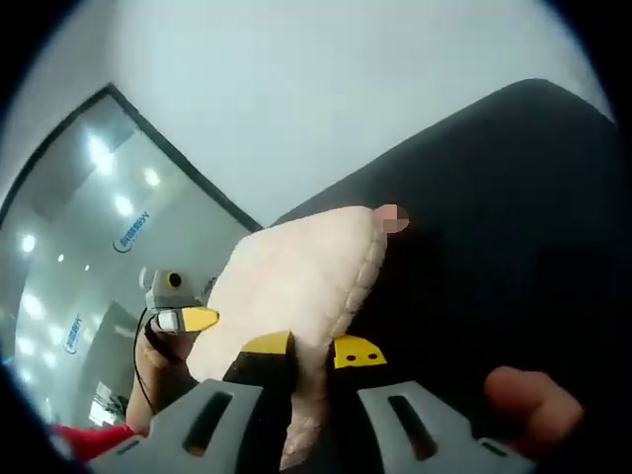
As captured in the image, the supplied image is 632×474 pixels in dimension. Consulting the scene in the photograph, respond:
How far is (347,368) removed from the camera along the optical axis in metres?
0.076

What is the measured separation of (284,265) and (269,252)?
0.035 metres

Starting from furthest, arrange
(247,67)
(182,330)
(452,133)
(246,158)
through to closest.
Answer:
(246,158) → (247,67) → (452,133) → (182,330)

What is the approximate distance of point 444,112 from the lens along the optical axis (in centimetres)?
36.3

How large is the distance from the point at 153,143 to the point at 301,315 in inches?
49.52

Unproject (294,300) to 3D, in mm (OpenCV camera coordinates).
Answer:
(-13, 38, 121)

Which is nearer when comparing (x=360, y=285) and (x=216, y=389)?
(x=216, y=389)

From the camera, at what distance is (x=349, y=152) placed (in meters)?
0.577

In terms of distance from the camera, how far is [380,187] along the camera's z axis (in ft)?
1.241

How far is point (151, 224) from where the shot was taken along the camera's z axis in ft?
2.535

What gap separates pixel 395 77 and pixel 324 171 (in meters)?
0.384

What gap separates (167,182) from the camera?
0.851 m

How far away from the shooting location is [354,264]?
0.120 metres

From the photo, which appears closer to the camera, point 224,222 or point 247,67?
point 247,67

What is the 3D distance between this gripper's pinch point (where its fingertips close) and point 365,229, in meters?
0.063

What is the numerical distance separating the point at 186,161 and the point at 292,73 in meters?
0.776

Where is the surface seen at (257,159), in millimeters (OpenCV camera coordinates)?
(-223, -295, 739)

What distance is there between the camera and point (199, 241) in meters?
0.925

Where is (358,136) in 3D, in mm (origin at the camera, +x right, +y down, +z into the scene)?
(119, -277, 523)

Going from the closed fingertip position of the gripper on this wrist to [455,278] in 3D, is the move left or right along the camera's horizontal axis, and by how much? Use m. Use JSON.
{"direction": "right", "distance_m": 0.106}

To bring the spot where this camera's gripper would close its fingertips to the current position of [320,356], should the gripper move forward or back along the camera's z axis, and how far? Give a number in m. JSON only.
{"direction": "back", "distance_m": 0.029}

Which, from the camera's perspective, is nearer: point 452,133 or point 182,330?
point 182,330

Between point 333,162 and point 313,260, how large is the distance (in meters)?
0.557

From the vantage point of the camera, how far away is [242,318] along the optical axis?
0.487ft

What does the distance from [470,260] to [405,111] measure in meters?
0.432

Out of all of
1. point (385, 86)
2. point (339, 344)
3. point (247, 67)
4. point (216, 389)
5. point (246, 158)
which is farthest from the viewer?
point (246, 158)

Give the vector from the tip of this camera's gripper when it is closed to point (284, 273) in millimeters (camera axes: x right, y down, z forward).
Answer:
(-33, -30, 16)
